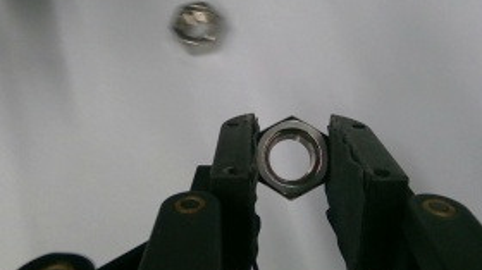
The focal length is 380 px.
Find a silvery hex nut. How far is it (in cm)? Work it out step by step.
Pixel: (197, 19)
Opposite edges: (175, 21), (221, 27)
Apparent span = sqrt((221 - 175)**2 + (27 - 21)**2) = 46 px
Real span ~ 2.2 cm
Depth = focal length * real span / apparent span = 380 * 2.2 / 46 = 18.2 cm
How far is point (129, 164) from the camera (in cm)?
17.1
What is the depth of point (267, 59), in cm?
17.8
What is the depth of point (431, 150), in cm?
16.1
